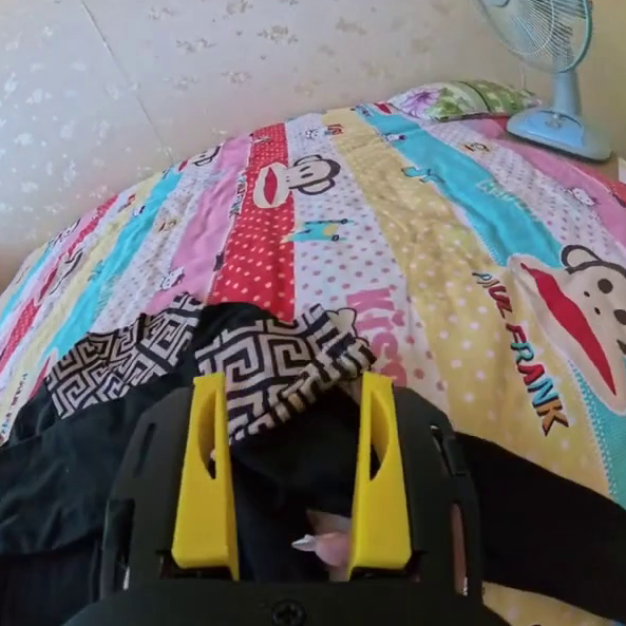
[request] Find which of pixel (330, 149) and pixel (111, 359) lies farther from the camera.
[reply] pixel (330, 149)
[request] quick check: pixel (68, 339) or pixel (465, 268) closer to cam?
[reply] pixel (465, 268)
[request] What depth does the camera see pixel (41, 394) at?
[reply] 25.2 centimeters
[request] Say which is more distant from the camera: pixel (545, 417) or pixel (514, 276).
[reply] pixel (514, 276)
